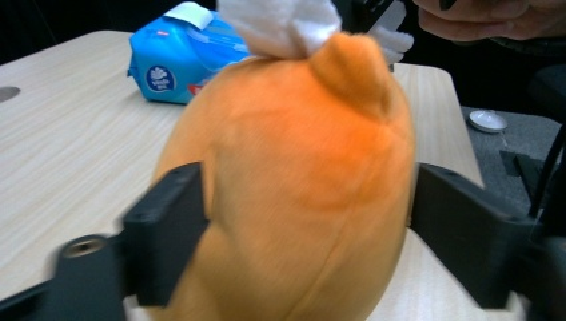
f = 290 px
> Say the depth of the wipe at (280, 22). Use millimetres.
92
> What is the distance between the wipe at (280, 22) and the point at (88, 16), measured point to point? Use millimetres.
1434
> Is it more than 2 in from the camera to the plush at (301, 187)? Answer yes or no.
Yes
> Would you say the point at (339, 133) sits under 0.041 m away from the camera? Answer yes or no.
No
